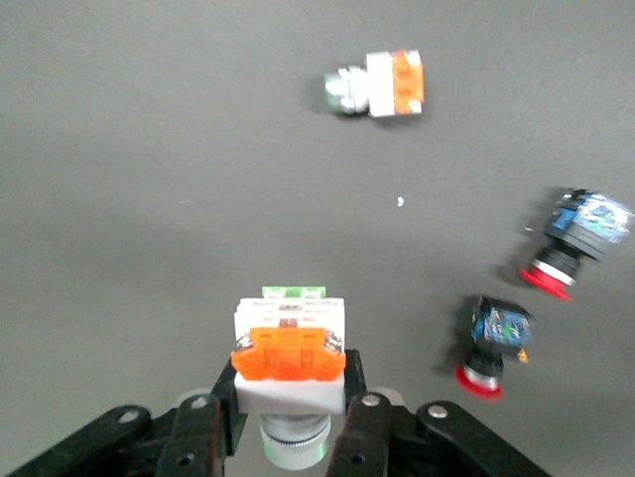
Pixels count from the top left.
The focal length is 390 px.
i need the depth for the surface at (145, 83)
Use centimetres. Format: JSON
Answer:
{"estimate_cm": 27.9}
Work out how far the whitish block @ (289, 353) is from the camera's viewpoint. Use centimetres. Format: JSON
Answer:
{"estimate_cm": 12.0}
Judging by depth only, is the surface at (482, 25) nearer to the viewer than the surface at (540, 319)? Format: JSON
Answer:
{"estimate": true}
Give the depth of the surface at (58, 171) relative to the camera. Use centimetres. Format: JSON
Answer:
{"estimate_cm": 30.1}
